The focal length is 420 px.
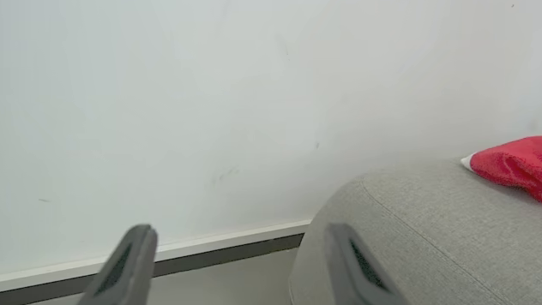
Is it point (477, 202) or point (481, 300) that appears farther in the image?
point (477, 202)

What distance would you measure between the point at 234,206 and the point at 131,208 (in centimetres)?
19.9

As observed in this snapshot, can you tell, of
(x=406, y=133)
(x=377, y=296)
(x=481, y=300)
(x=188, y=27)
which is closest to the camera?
(x=377, y=296)

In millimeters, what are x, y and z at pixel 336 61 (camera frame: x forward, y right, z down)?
(751, 109, -154)

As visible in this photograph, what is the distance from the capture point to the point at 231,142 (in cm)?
71.3

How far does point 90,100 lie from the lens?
553 millimetres

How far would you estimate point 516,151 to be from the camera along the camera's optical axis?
0.541m

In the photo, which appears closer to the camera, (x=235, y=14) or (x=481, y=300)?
(x=481, y=300)

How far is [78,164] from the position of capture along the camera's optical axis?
0.583 m

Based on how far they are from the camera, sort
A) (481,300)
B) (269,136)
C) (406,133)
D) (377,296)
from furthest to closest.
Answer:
1. (406,133)
2. (269,136)
3. (481,300)
4. (377,296)

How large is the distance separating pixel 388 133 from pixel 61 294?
71.3cm

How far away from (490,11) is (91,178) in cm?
82.4

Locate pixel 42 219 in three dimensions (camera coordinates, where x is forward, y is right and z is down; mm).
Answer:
(589, -343, 99)

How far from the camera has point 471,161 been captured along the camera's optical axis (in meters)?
0.590

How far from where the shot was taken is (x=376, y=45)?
0.783 metres

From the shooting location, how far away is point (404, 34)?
80.4cm

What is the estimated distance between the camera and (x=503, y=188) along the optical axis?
21.84 inches

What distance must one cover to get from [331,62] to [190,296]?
485mm

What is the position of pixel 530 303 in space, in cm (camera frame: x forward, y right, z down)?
(39.7, 24.3, 14.2)

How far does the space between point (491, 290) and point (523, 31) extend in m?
0.769

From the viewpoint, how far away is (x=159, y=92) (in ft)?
1.980

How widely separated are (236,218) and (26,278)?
0.381 m

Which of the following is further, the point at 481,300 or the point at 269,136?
the point at 269,136
